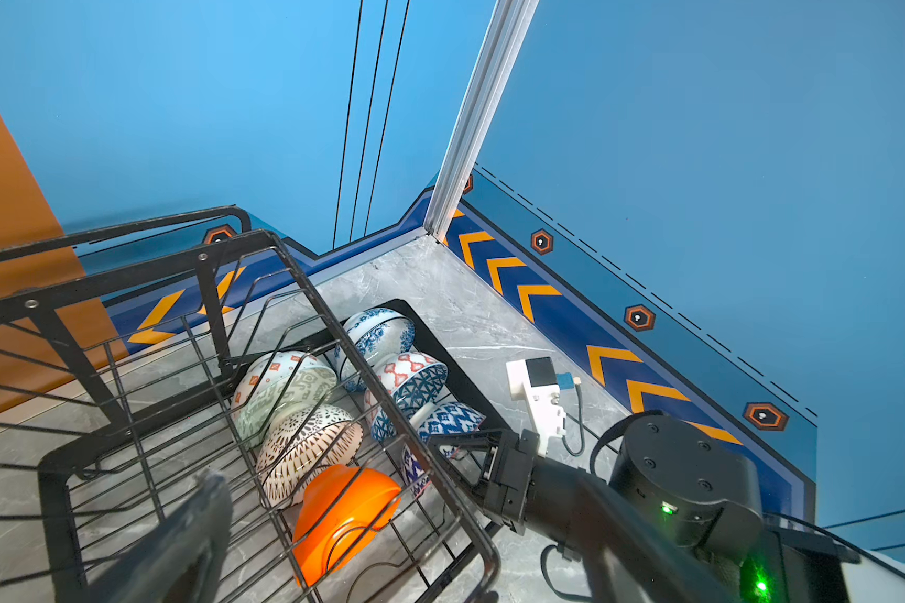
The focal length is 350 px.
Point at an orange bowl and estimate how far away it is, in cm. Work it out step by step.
Pixel: (335, 533)
Opposite edges: (306, 487), (364, 546)
Span in the image = √((364 − 306)² + (546 − 487)²) = 83 px
Real span ≈ 7.3 cm
Depth = focal length × real span ÷ span in the image = 350 × 7.3 ÷ 83 = 30.8 cm
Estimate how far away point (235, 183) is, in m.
0.42
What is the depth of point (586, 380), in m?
0.61
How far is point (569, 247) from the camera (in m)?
0.62
